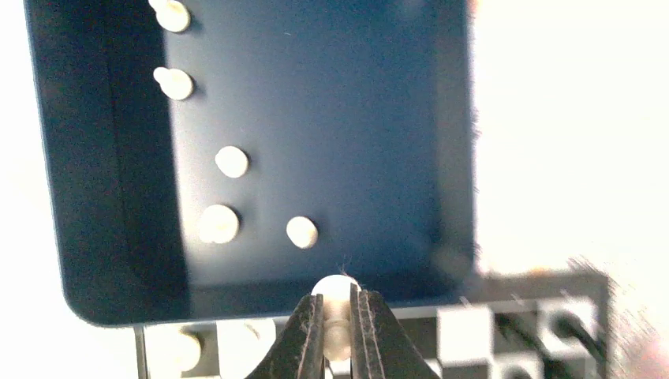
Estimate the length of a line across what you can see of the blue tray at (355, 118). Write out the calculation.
Real size ≈ 19.0 cm
Opposite edges: (46, 164), (473, 147)
Apparent size = √((473 − 46)² + (164 − 147)²) = 427 px
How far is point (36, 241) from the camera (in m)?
0.20
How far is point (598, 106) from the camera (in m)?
0.21
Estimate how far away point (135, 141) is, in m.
0.19
